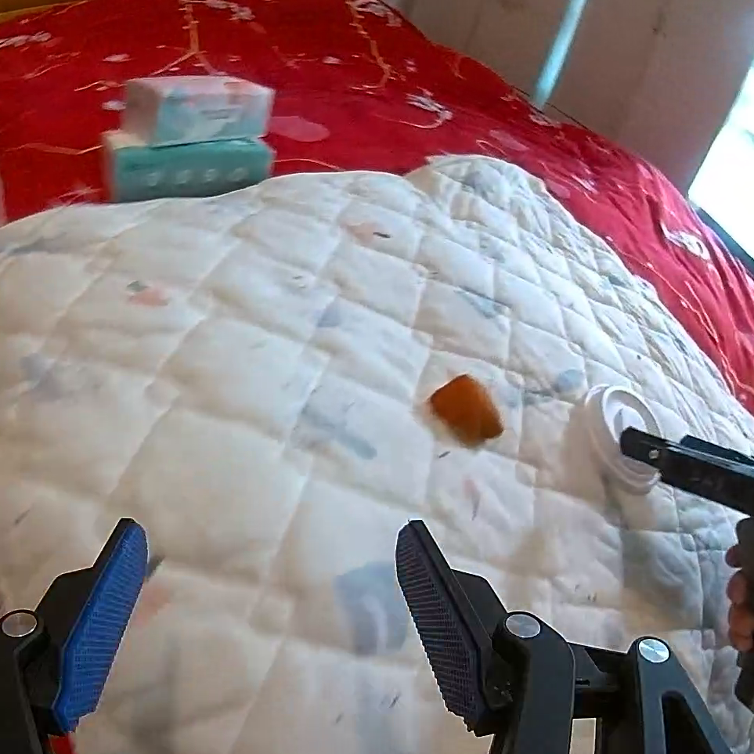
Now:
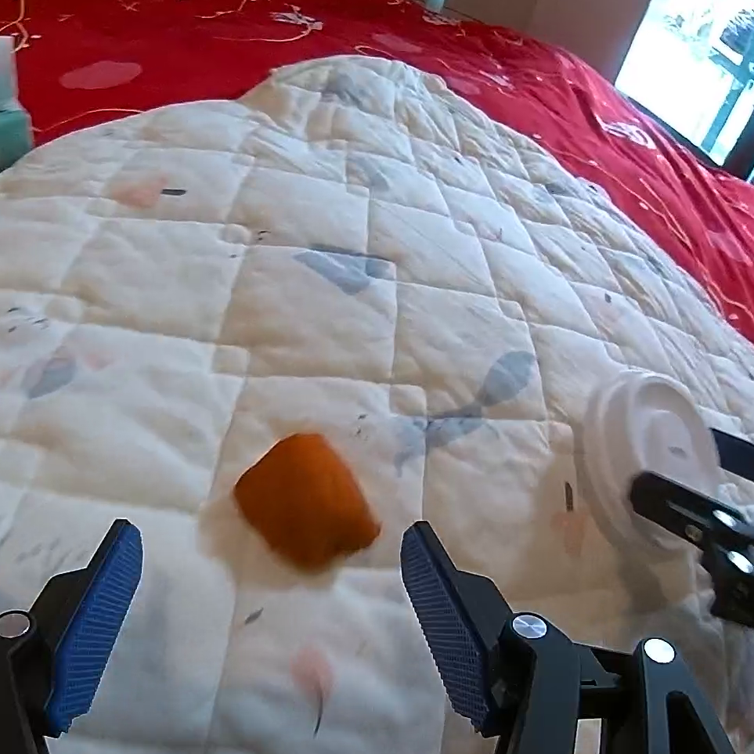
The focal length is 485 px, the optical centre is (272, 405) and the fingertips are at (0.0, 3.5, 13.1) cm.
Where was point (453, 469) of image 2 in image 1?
[538, 417]
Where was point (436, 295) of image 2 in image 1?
[531, 330]
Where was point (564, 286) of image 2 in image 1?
[608, 344]
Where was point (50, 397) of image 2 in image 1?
[330, 329]
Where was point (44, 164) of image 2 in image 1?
[290, 191]
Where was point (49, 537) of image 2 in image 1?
[340, 394]
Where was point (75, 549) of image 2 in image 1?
[356, 403]
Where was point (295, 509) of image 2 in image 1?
[464, 410]
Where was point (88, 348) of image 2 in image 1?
[346, 311]
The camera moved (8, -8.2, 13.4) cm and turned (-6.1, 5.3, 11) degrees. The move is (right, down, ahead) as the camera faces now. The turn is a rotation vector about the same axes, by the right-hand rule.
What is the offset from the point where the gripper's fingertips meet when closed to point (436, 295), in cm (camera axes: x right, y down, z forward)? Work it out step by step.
In image 1: (531, 330)
Lens distortion: too large to triangulate
Depth: about 23.4 cm
Right of the camera: about 8.4 cm
Down from the camera: about -5.6 cm
Offset = (right, down, depth) - fingertips = (8.4, -5.6, 23.4) - (0.0, 3.5, 13.1) = (8.4, -9.1, 10.3) cm
Would the fingertips close on that exact spot? no
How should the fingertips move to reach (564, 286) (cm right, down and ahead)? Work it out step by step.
In image 1: (608, 344)
Lens distortion: too large to triangulate
Depth: about 27.2 cm
Right of the camera: about 19.4 cm
Down from the camera: about -7.9 cm
Offset = (right, down, depth) - fingertips = (19.4, -7.9, 27.2) - (0.0, 3.5, 13.1) = (19.4, -11.4, 14.1) cm
Would the fingertips close on that exact spot? no
